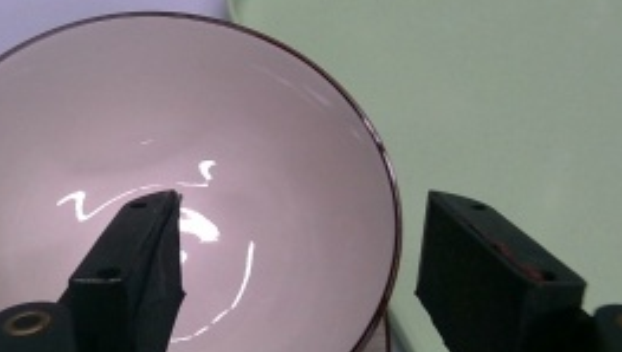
Pixel (374, 211) sits 143 mm from the camera.
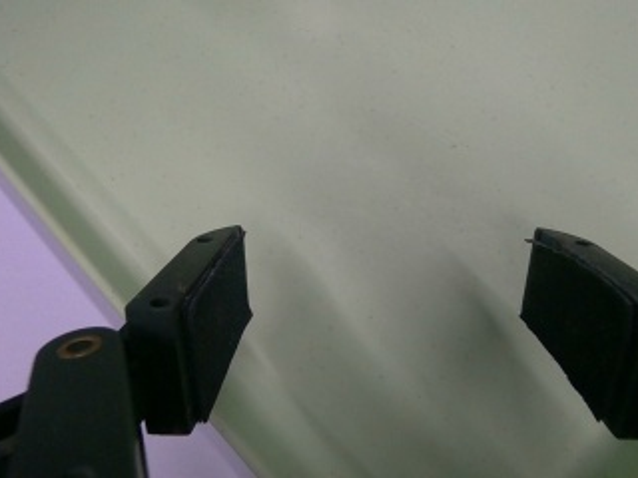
Pixel (611, 379) sits 69 mm from the camera.
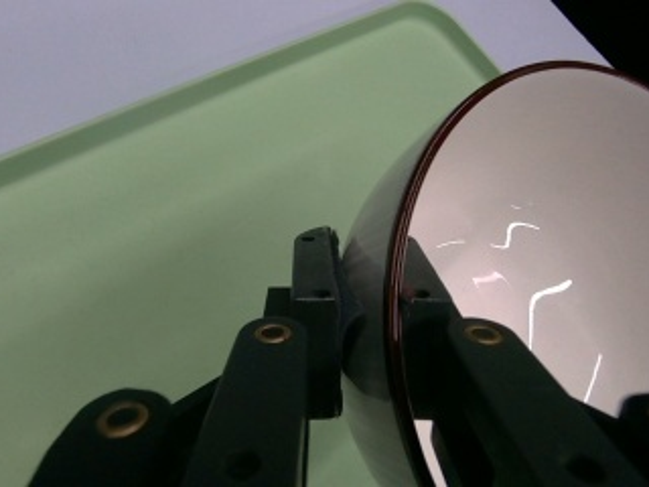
Pixel (266, 106) sits 254 mm from the camera.
